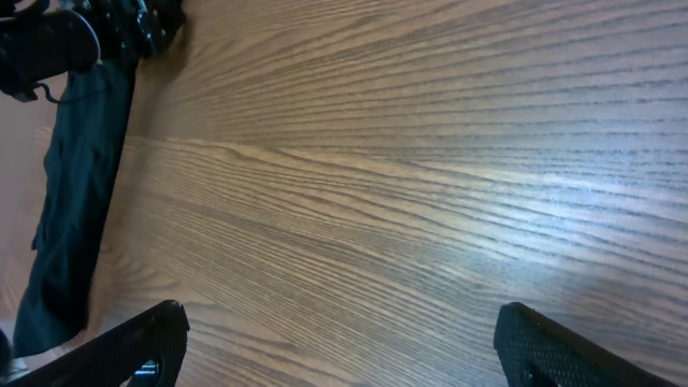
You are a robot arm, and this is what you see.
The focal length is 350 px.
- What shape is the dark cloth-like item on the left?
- It is a long, narrow strip.
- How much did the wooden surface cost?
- The photo can't show what the wooden surface cost.
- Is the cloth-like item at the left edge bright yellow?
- No, the cloth-like item at the left is dark, close to black.
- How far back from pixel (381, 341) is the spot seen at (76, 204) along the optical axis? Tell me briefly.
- 0.266 metres farther.
